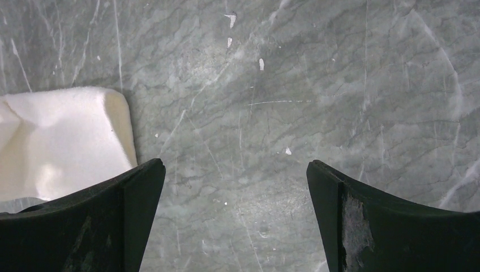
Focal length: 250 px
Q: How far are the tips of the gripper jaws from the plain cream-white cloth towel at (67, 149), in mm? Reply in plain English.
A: Right now, the plain cream-white cloth towel at (67, 149) is 269 millimeters from the gripper tips.
